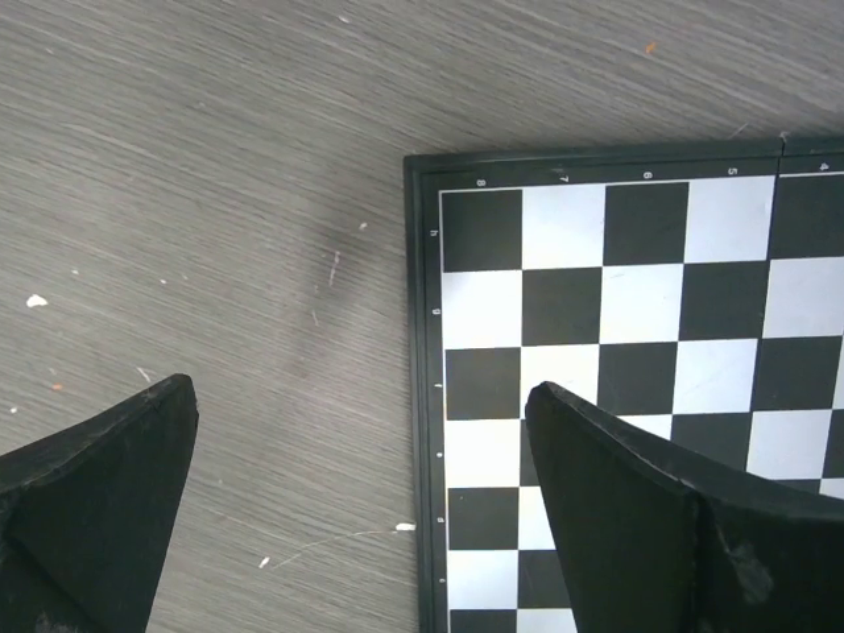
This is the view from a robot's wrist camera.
Laterally, the board at (694, 280) lies away from the gripper tips by 15 cm to the right.
In the gripper's forward direction, the gap from the tips to the board at (694, 280) measures 9 cm.
